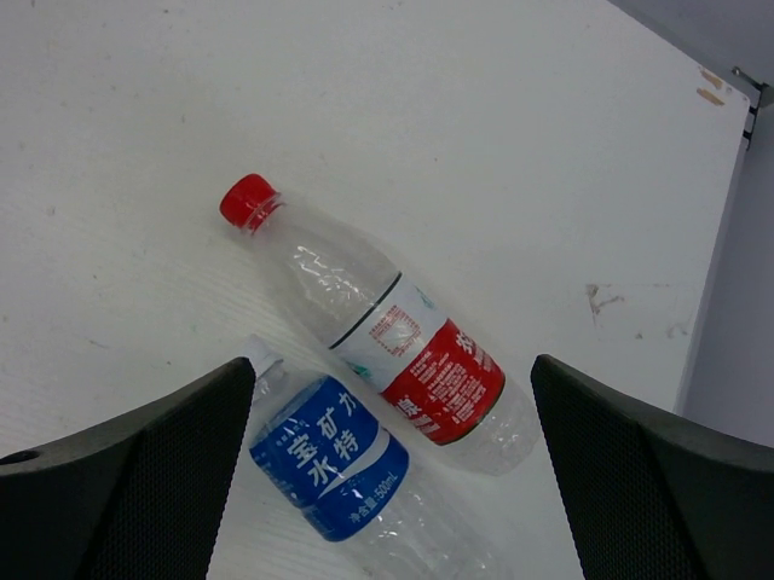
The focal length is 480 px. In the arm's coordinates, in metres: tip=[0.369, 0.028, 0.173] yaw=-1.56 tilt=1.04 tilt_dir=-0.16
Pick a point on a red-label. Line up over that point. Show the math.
Red-label: pixel (452, 383)
Going straight down, the gripper lands at: (325, 360)
Offset right in the image ≈ 0.063 m
Offset up in the image ≈ -0.014 m
Image right, in the arm's axes = (cos(yaw), sin(yaw)) = (cos(-1.56), sin(-1.56)) = (0.011, -1.000)
Image up, in the arm's axes = (-sin(yaw), cos(yaw)) = (1.000, 0.011)
Move = offset right × image right + offset up × image up = 0.063 × (0.011, -1.000) + (-0.014) × (1.000, 0.011) = (-0.013, -0.063) m
New position = tip + move = (0.369, 0.028) + (-0.013, -0.063) = (0.356, -0.035) m
Length of the move = √((-0.013)² + (-0.063)²) = 0.064 m
Lined up already (within 0.02 m)? 0.064 ≥ 0.02, so no
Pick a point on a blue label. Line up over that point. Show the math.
Blue label: pixel (327, 452)
Going straight down, the gripper lands at: (325, 360)
Offset right in the image ≈ -0.006 m
Offset up in the image ≈ -0.047 m
Image right, in the arm's axes = (cos(yaw), sin(yaw)) = (cos(-1.56), sin(-1.56)) = (0.011, -1.000)
Image up, in the arm's axes = (-sin(yaw), cos(yaw)) = (1.000, 0.011)
Move = offset right × image right + offset up × image up = -0.006 × (0.011, -1.000) + (-0.047) × (1.000, 0.011) = (-0.047, 0.005) m
New position = tip + move = (0.369, 0.028) + (-0.047, 0.005) = (0.322, 0.033) m
Length of the move = √((-0.047)² + 0.005²) = 0.047 m
Lined up already (within 0.02 m)? 0.047 ≥ 0.02, so no
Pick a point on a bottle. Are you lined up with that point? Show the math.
Bottle: pixel (345, 290)
Going straight down, the gripper lands at: (325, 360)
Offset right in the image ≈ 0.003 m
Offset up in the image ≈ 0.037 m
Image right, in the arm's axes = (cos(yaw), sin(yaw)) = (cos(-1.56), sin(-1.56)) = (0.011, -1.000)
Image up, in the arm's axes = (-sin(yaw), cos(yaw)) = (1.000, 0.011)
Move = offset right × image right + offset up × image up = 0.003 × (0.011, -1.000) + 0.037 × (1.000, 0.011) = (0.037, -0.003) m
New position = tip + move = (0.369, 0.028) + (0.037, -0.003) = (0.406, 0.025) m
Length of the move = √(0.037² + (-0.003)²) = 0.037 m
Lined up (within 0.02 m)? 0.037 ≥ 0.02, so no
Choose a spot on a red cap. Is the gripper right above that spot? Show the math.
Red cap: pixel (246, 206)
Going straight down, the gripper lands at: (325, 360)
Offset right in the image ≈ -0.050 m
Offset up in the image ≈ 0.084 m
Image right, in the arm's axes = (cos(yaw), sin(yaw)) = (cos(-1.56), sin(-1.56)) = (0.011, -1.000)
Image up, in the arm's axes = (-sin(yaw), cos(yaw)) = (1.000, 0.011)
Move = offset right × image right + offset up × image up = -0.050 × (0.011, -1.000) + 0.084 × (1.000, 0.011) = (0.083, 0.051) m
New position = tip + move = (0.369, 0.028) + (0.083, 0.051) = (0.452, 0.079) m
Length of the move = √(0.083² + 0.051²) = 0.097 m
Lined up (within 0.02 m)? 0.097 ≥ 0.02, so no
